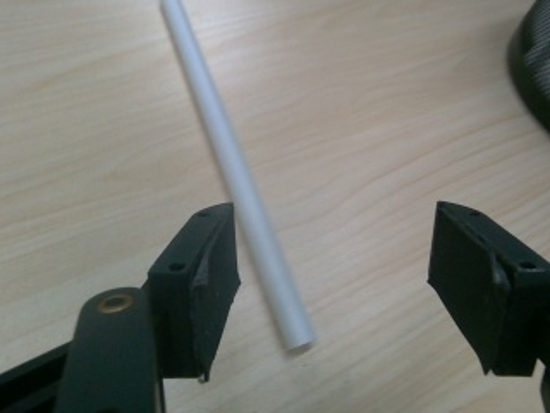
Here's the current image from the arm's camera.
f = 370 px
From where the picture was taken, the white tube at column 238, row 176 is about 0.187 meters away.
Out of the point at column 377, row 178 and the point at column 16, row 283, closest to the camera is the point at column 16, row 283.
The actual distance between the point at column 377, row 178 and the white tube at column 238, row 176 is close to 0.075 meters.
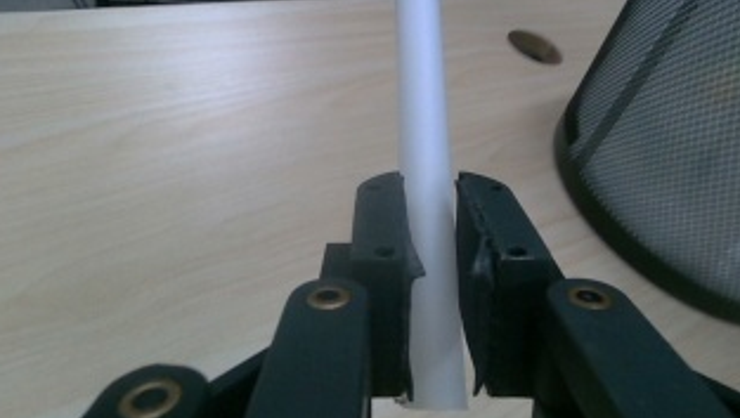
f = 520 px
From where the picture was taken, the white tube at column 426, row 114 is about 0.110 meters away.
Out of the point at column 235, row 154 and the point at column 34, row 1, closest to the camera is the point at column 235, row 154.
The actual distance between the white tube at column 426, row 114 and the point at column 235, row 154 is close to 0.162 meters.
